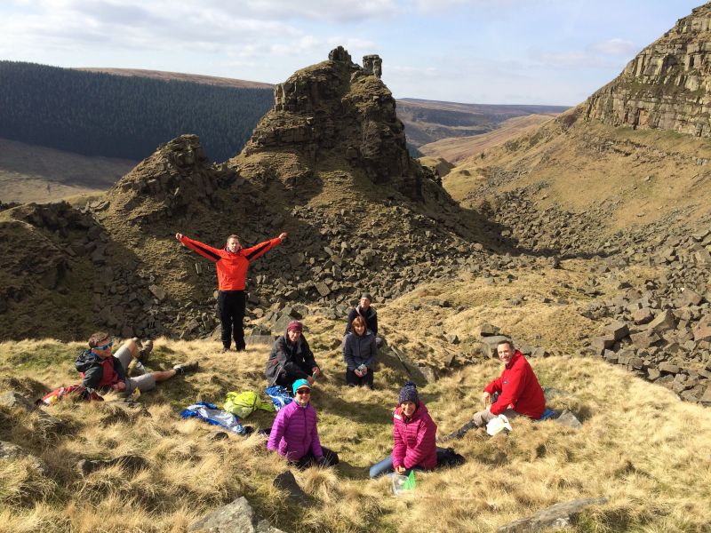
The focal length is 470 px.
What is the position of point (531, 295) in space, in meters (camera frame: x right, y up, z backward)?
(10.20, -1.68, -27.48)

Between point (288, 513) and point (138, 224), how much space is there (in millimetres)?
30995

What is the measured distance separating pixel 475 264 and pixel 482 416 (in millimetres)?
24601

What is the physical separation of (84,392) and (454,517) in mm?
7816

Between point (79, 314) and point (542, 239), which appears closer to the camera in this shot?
point (79, 314)

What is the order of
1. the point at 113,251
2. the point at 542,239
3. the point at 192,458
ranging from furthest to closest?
the point at 542,239 > the point at 113,251 > the point at 192,458

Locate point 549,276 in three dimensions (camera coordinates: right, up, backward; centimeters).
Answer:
(1321, -70, -3219)

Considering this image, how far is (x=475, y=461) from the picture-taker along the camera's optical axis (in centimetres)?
998

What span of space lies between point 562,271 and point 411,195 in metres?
16.6

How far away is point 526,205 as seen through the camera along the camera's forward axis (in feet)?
212

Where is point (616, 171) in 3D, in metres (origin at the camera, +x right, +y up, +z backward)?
(32.95, 12.07, -59.78)

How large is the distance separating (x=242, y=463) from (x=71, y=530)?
3.07m

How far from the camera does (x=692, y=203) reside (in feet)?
144

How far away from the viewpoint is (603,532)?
6.60 m

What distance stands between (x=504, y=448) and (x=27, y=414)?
9.41 meters

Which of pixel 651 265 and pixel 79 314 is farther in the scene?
pixel 651 265

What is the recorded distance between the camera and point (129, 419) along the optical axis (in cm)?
961

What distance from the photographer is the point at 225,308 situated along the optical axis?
15.1m

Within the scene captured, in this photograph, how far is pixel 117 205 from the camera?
35.1 metres

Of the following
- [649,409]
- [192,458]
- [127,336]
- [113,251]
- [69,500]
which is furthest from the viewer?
[113,251]

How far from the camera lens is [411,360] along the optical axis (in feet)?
59.1

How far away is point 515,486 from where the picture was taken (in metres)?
8.56

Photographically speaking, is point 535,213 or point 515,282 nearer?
point 515,282
